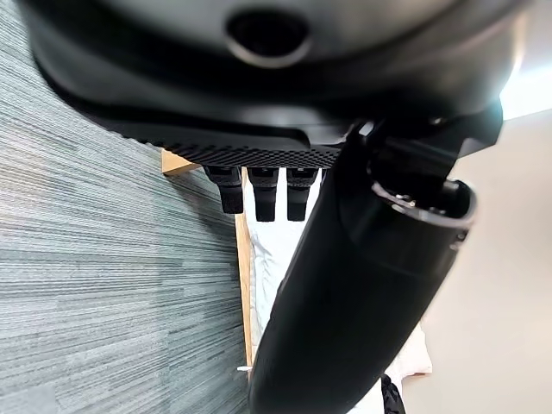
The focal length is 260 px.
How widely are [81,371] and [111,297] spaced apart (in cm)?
19.0

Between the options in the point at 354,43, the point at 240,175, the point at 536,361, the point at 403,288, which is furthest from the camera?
the point at 536,361

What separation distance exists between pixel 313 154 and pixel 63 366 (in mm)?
854

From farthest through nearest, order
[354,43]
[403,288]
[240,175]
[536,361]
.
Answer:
[536,361] > [240,175] > [403,288] > [354,43]

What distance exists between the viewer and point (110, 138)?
85.4cm

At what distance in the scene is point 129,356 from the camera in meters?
0.776

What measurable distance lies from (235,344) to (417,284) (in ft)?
4.387

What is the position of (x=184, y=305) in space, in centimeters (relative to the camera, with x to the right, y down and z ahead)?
(-39.9, 34.0, 100.2)

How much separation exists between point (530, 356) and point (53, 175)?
5.249 ft

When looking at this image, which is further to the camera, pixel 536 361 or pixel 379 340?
pixel 536 361

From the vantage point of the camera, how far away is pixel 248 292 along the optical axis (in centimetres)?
88.0

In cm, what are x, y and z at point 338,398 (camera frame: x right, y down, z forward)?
(1.6, 5.7, 8.2)

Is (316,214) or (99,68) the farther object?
(316,214)

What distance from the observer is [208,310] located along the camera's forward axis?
43.90 inches

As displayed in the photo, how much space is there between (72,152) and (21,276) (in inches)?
13.89

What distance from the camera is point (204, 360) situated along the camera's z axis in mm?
1042

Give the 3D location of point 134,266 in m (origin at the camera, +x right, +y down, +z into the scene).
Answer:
(-0.498, 0.159, 0.849)

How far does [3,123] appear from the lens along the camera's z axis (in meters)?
0.605

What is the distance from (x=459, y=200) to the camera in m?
0.063

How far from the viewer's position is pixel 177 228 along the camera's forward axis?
3.421 feet

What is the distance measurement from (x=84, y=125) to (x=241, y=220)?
1.789ft

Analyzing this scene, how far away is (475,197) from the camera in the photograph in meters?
0.063

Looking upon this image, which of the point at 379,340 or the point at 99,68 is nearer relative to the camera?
the point at 99,68
